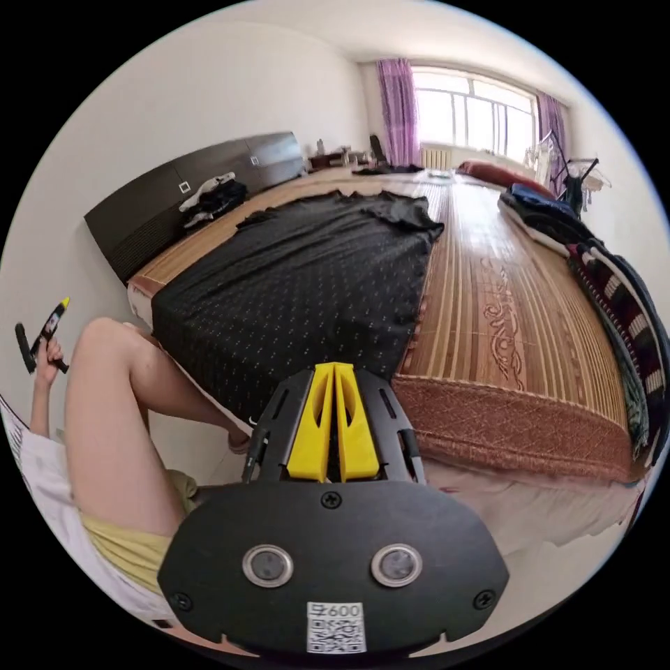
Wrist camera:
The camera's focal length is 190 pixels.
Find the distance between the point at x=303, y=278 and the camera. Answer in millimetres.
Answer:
352mm
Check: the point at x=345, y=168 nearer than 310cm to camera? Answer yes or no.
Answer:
yes
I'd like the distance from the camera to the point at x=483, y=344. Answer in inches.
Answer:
8.0in
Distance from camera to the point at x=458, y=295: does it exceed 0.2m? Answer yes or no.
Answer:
yes
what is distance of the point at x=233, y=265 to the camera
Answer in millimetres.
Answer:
458mm
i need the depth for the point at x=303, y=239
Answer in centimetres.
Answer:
47.6cm
